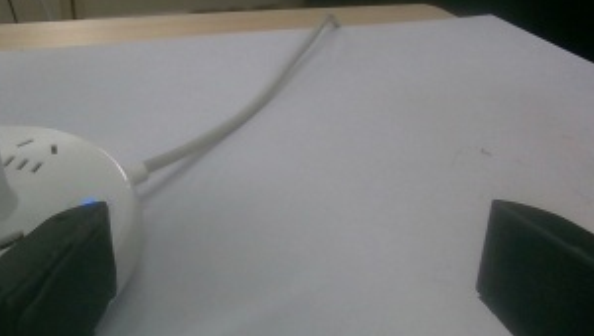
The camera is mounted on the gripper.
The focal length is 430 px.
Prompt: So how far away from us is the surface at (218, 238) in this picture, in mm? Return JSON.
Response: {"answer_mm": 208}

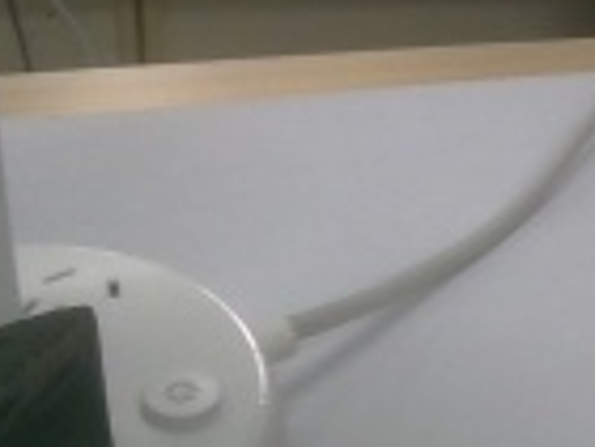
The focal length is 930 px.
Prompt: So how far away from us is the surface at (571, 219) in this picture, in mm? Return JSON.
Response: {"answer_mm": 323}

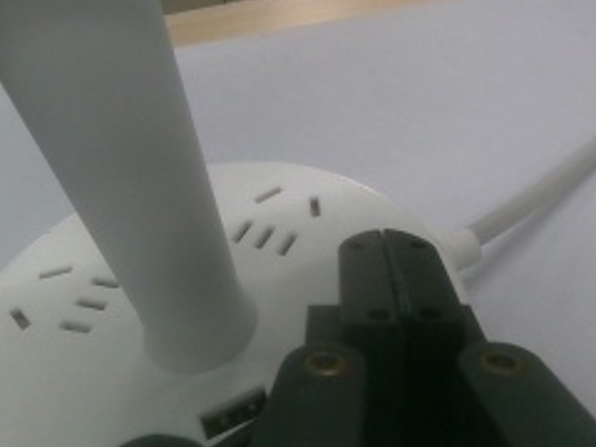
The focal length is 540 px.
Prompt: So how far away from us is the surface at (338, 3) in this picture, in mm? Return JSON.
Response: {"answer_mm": 336}

